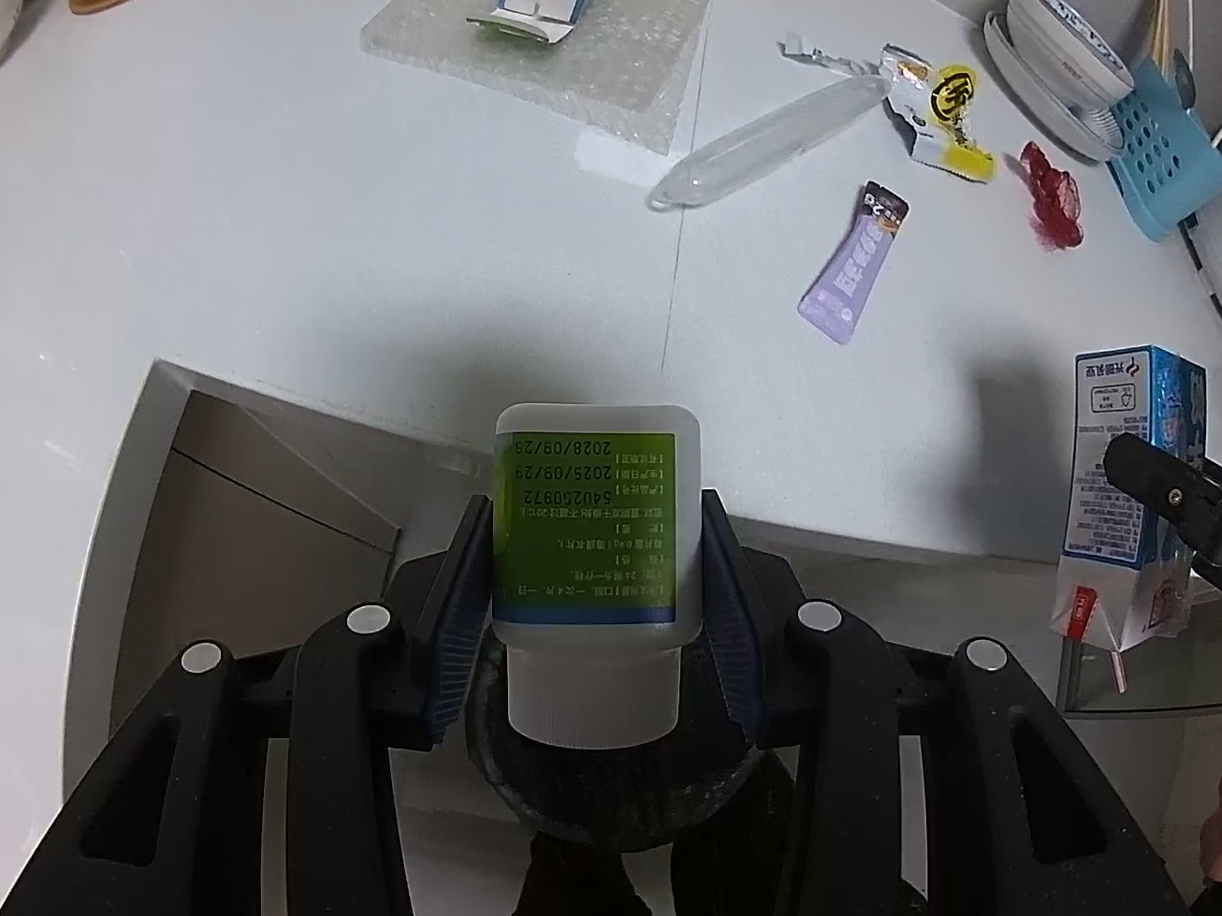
the white pill bottle near (598, 603) est. width	37 millimetres
the white pill bottle near (598, 603) vs the purple sachet near (837, 298) nearer camera	the white pill bottle
the bubble wrap sheet near (619, 75) z-depth	276 millimetres
